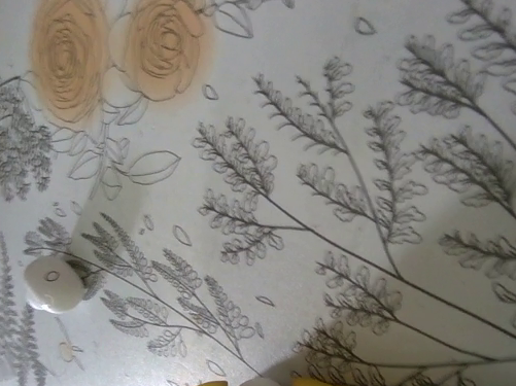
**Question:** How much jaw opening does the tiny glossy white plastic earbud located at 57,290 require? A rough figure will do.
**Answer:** approx. 2 cm

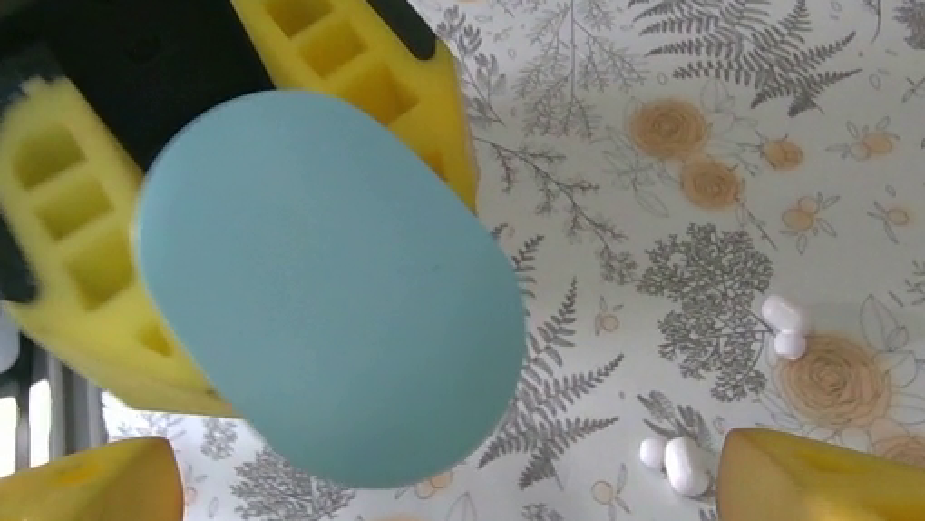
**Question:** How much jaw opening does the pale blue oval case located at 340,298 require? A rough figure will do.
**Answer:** approx. 4 cm

